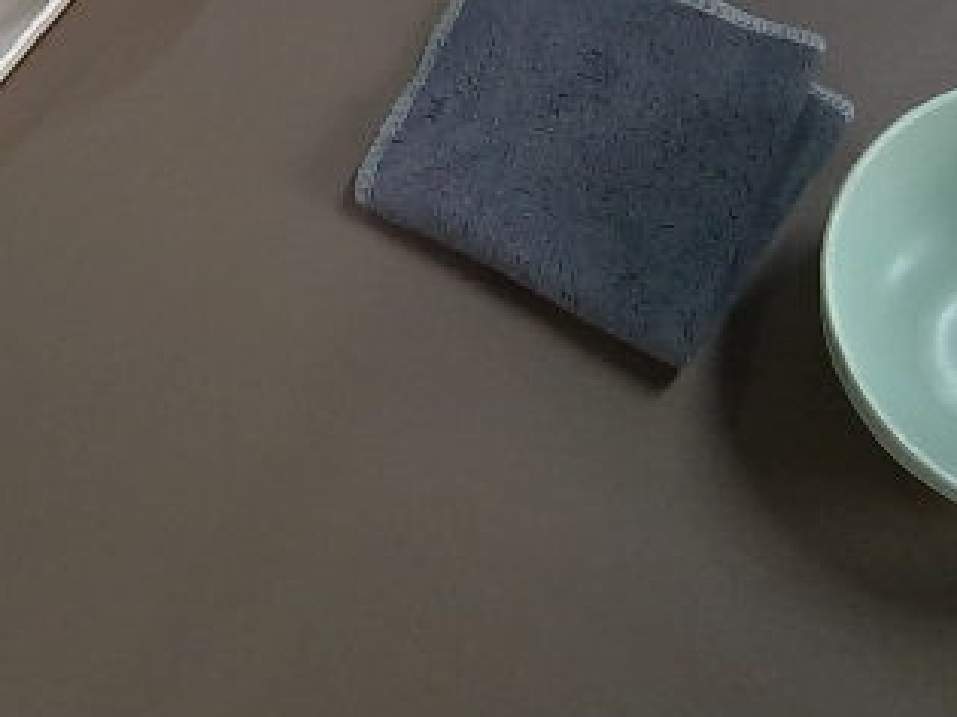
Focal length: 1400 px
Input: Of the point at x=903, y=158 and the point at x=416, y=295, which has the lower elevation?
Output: The point at x=416, y=295
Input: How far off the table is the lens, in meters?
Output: 0.429 m
